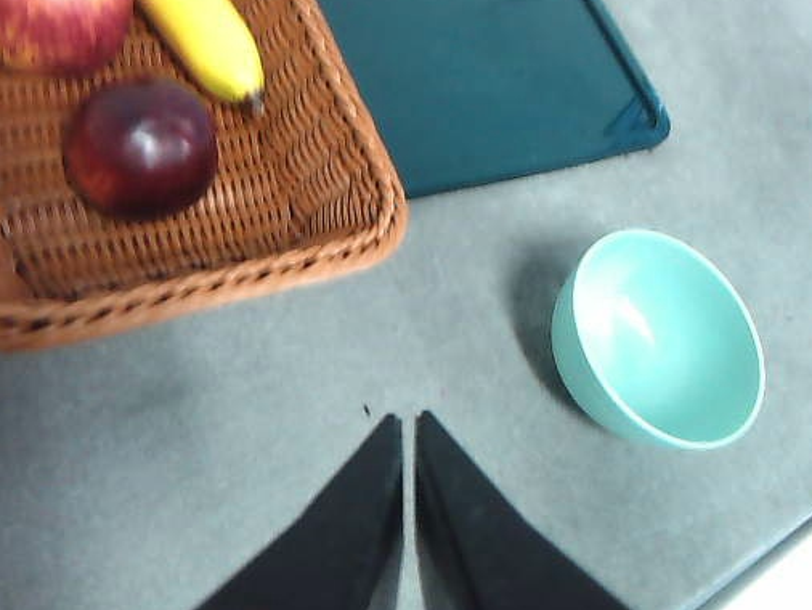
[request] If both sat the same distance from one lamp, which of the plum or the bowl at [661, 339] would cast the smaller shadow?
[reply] the plum
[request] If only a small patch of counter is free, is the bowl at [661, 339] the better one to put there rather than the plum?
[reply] no
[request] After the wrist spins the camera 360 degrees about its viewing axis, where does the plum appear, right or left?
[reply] left
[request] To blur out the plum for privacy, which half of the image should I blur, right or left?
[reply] left
